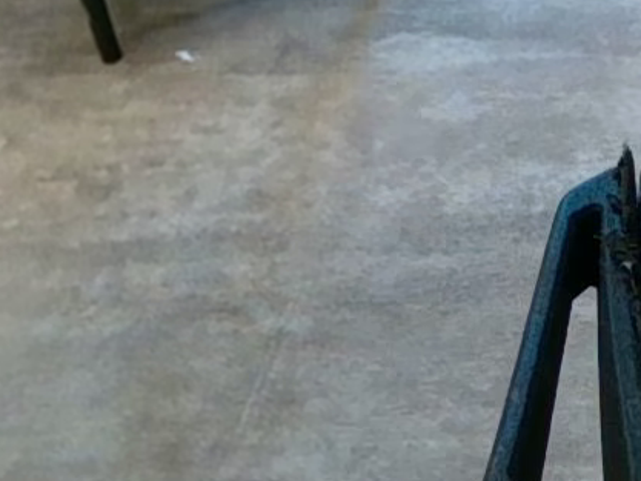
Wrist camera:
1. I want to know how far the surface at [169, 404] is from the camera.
roughly 109.8 cm
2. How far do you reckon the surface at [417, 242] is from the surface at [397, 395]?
roughly 20.5 cm
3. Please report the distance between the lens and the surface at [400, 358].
roughly 106.9 cm
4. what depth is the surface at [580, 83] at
roughly 127.4 cm
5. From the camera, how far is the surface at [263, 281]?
roughly 117.5 cm
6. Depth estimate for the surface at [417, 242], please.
roughly 116.3 cm
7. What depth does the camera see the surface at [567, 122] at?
roughly 123.4 cm
